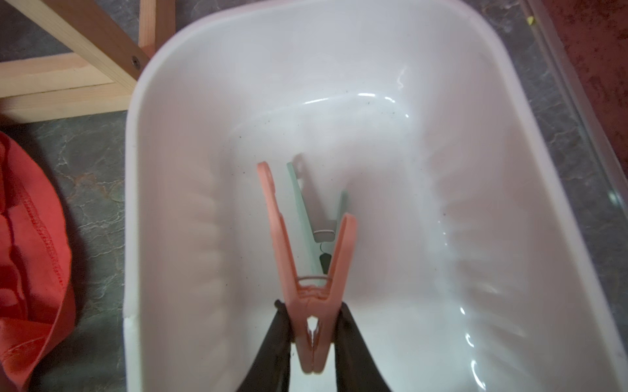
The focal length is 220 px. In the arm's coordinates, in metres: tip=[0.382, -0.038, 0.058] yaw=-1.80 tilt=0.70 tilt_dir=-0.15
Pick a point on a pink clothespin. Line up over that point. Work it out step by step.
Pink clothespin: at (315, 301)
Where the gripper would land: (311, 317)
Gap right in the image ≈ 0.002 m
Gap up in the image ≈ 0.009 m
Image right, in the arm's axes = (cos(yaw), sin(yaw)) = (cos(-1.80), sin(-1.80)) = (-0.227, -0.974)
Image up, in the arm's axes = (-sin(yaw), cos(yaw)) = (0.974, -0.227)
Move = gap right × image right + gap up × image up = 0.002 × (-0.227, -0.974) + 0.009 × (0.974, -0.227) = (0.008, -0.004) m
Goal = tip + move = (0.382, -0.038) + (0.008, -0.004) = (0.390, -0.042) m
Distance to move = √(0.008² + (-0.004)²) = 0.009 m
Lined up before the move (within 0.02 m)? 0.009 < 0.02, so yes
